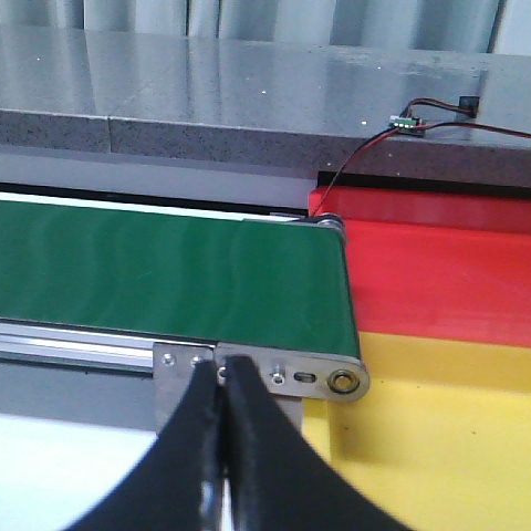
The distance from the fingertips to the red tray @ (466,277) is 0.43 m.
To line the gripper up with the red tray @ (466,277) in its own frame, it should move 0.21 m right and 0.12 m down.
